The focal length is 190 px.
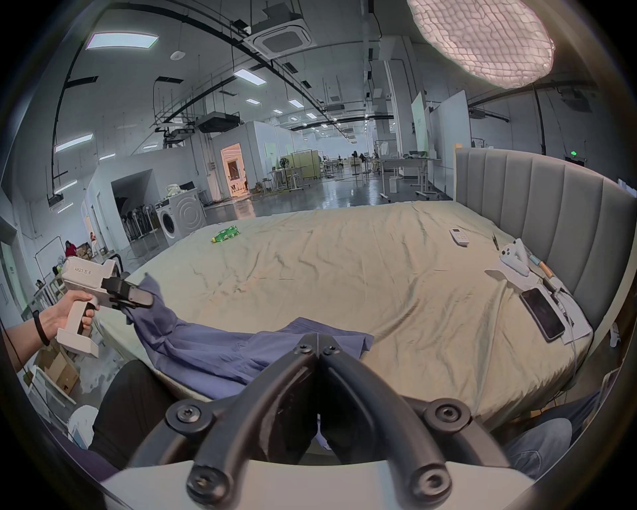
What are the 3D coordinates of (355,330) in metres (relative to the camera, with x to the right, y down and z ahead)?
(0.072, 0.146, 0.342)

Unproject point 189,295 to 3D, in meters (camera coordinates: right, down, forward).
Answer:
(-0.425, 0.132, 0.519)

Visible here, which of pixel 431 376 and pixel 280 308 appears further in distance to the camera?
pixel 280 308

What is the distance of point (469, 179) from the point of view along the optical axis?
2.532 ft

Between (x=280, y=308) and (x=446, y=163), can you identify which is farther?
(x=446, y=163)

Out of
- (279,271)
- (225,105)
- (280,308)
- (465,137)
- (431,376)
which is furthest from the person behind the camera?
(225,105)

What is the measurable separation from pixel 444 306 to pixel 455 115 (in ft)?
10.664

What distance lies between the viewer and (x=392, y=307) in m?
0.378

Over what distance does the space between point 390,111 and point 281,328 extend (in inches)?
308.61

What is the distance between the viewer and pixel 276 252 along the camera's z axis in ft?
2.312

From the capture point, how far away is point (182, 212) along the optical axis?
2304 mm

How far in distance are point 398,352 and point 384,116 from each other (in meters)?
7.667

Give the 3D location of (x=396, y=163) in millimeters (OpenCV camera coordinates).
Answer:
(1327, -1562, 2814)

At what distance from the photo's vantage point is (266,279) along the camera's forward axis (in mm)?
550

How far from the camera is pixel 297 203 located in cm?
407.4

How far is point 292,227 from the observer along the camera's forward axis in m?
0.941

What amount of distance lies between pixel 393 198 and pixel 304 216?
2754 mm

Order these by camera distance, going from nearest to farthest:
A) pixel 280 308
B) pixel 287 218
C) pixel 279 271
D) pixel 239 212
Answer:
1. pixel 280 308
2. pixel 279 271
3. pixel 287 218
4. pixel 239 212

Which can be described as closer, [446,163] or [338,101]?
[446,163]

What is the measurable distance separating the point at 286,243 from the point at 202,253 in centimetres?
46.0

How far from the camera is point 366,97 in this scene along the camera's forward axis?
5344 millimetres

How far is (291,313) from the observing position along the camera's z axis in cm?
41.0

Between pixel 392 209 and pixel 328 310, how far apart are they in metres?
0.809
